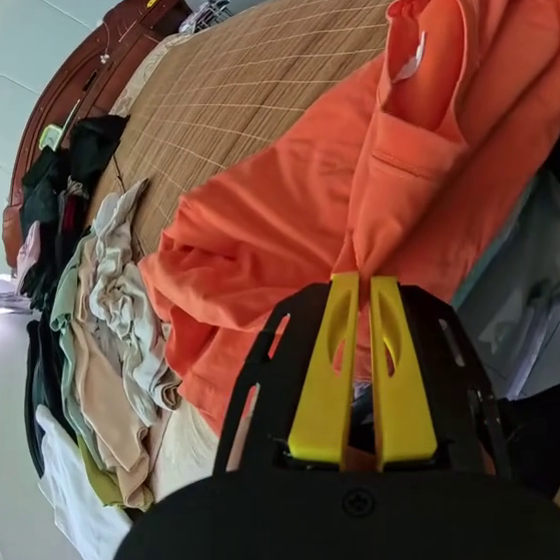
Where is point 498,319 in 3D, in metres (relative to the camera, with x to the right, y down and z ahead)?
(0.691, 0.129, 0.715)

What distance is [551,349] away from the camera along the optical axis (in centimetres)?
58.0

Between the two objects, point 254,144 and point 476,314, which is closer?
point 254,144

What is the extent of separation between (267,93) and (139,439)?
78.5cm

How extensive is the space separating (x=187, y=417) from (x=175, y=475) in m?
0.151

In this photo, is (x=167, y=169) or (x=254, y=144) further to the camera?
(x=167, y=169)

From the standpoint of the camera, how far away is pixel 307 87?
44.8 centimetres

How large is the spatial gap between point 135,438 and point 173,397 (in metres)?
0.257

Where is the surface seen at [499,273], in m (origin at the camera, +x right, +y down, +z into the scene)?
(0.713, -0.022, 0.737)

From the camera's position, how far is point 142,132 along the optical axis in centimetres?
119.7

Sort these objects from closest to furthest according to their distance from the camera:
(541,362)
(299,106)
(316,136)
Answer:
(316,136), (299,106), (541,362)

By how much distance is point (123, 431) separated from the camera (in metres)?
0.566

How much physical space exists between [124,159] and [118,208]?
0.704 metres

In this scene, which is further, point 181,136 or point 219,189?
point 181,136

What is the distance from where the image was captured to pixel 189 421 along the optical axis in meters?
0.390

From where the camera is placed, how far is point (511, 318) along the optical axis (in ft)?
2.249

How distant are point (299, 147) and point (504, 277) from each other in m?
0.830

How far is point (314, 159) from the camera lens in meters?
0.298

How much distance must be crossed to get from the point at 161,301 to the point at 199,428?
0.601 ft

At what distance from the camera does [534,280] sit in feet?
2.140

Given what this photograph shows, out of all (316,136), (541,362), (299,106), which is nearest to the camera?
(316,136)

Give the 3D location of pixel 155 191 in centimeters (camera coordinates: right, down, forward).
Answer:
(-36.9, -24.7, 78.0)

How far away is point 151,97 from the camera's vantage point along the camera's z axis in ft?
4.603
